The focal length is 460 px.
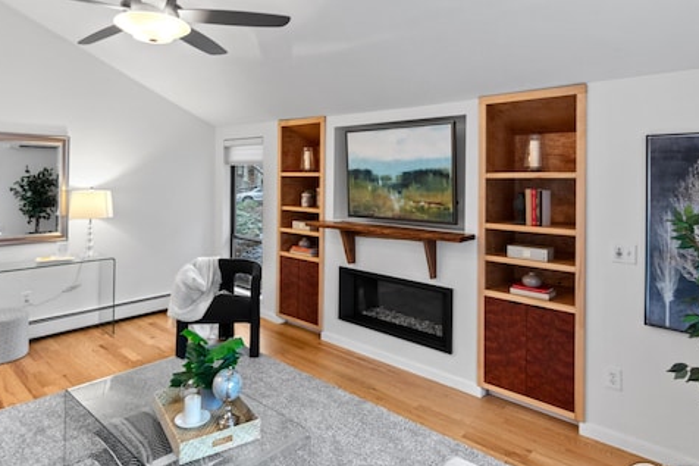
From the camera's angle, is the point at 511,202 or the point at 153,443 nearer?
the point at 153,443

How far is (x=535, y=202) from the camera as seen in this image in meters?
3.03

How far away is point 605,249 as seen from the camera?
269cm

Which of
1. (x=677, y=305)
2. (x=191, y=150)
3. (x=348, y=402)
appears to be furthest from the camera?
(x=191, y=150)

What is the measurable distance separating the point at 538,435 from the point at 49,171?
4428 mm

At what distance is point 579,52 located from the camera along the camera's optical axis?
2416mm

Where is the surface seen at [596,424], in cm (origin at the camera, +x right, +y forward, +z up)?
(143, 278, -110)

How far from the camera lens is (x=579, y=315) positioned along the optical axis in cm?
279

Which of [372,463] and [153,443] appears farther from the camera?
[372,463]

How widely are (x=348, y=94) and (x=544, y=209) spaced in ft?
5.47

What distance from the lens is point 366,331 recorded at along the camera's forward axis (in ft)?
13.0

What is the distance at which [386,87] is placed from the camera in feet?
10.8

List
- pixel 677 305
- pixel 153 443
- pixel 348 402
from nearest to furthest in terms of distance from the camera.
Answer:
pixel 153 443, pixel 677 305, pixel 348 402

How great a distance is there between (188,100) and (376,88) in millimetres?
2315

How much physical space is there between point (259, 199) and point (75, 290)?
2.04 m

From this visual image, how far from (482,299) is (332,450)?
141cm

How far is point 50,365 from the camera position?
11.7 ft

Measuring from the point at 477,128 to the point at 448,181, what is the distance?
435 millimetres

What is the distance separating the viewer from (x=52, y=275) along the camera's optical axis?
4.18 m

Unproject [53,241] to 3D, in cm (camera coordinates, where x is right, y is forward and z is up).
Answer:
(-277, 415, -8)

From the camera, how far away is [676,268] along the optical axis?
242cm

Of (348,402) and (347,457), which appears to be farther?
(348,402)

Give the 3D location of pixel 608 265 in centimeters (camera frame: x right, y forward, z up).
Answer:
(148, 268, -18)
